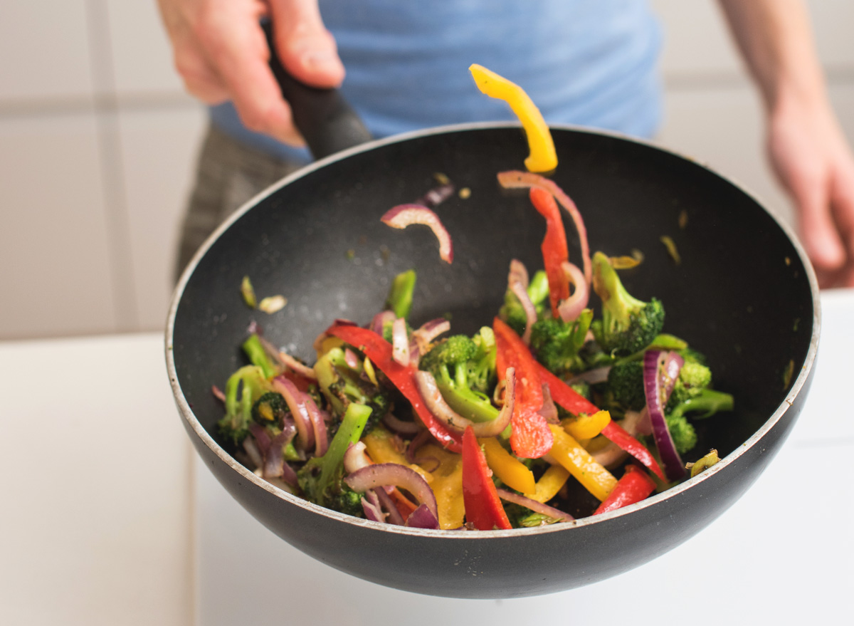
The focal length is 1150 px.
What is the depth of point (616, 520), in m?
0.404
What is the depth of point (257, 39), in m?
0.592
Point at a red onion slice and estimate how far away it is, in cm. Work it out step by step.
Pixel: (657, 401)
Endpoints: (657, 350), (670, 480)
Apparent size = √((670 − 657)² + (480 − 350)²) = 131 px
Physical size ≈ 5.7 cm
Depth = focal length × physical size / apparent size = 1150 × 5.7 / 131 = 50.0 cm
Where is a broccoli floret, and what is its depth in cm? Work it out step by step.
Pixel: (332, 464)
Endpoints: (316, 503), (359, 404)
Apparent size = √((359 − 316)² + (503 − 404)²) = 108 px
Physical size ≈ 4.5 cm
Depth = focal length × physical size / apparent size = 1150 × 4.5 / 108 = 47.9 cm
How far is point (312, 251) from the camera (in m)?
0.594
